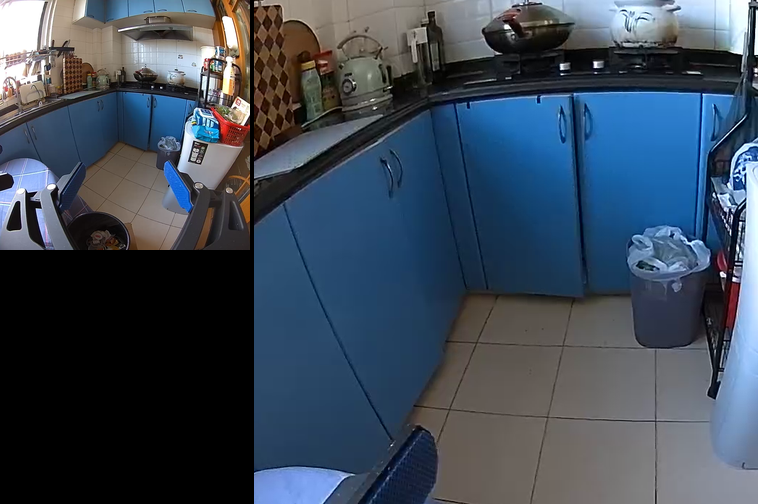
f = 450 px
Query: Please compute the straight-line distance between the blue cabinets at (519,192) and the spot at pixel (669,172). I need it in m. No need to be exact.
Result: 0.5 metres
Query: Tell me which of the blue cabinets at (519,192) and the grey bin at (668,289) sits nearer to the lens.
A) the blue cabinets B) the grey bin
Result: B
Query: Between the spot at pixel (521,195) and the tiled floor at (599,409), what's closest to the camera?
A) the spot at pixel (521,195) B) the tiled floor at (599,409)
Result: B
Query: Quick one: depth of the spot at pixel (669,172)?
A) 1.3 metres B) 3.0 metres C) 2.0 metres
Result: A
